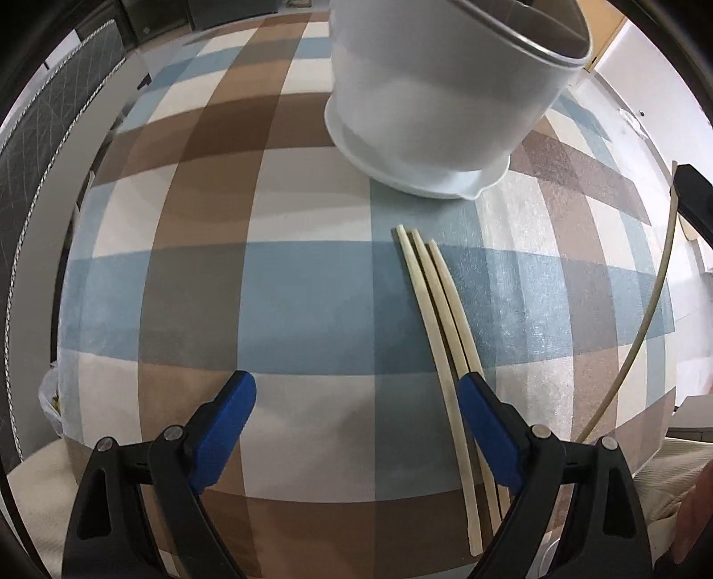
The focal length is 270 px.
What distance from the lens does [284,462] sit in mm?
108

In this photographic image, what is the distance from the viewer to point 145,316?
0.379 feet

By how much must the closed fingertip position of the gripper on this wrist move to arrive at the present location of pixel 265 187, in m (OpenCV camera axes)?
(-0.049, -0.098, 0.004)

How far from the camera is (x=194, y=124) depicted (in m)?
0.144

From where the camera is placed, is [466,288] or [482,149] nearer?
[482,149]

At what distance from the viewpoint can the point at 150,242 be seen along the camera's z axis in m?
0.124

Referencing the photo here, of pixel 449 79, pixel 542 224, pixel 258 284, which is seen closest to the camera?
pixel 449 79

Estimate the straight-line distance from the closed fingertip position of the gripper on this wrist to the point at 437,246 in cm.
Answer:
7.6

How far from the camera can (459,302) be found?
126mm

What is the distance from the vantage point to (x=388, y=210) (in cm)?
13.7

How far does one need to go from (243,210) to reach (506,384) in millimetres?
165

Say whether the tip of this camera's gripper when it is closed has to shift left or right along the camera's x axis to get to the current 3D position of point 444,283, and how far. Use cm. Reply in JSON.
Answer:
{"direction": "right", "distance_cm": 4.3}

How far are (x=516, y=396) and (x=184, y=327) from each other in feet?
0.567

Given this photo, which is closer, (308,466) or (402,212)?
(308,466)

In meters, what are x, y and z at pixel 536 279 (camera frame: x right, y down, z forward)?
(0.106, -0.014, 0.136)

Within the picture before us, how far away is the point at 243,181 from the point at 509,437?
0.171m

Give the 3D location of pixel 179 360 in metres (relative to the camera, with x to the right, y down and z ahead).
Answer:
(-0.087, 0.028, 0.113)

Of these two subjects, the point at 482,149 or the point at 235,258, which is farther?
the point at 235,258

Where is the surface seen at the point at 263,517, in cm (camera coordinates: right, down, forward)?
(-4.6, 10.6, 10.0)

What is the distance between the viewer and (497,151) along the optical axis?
0.098 m

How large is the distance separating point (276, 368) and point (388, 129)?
0.113 meters

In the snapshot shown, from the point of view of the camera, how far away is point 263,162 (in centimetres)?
13.9

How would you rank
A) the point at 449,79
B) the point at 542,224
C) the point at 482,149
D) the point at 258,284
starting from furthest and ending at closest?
1. the point at 542,224
2. the point at 258,284
3. the point at 482,149
4. the point at 449,79

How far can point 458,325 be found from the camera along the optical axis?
0.407 feet

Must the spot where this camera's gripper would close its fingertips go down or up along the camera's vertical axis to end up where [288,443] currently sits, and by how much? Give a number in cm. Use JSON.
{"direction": "down", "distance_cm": 2.8}

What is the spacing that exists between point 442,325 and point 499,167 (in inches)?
3.76

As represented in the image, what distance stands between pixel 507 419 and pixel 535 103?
0.376 feet
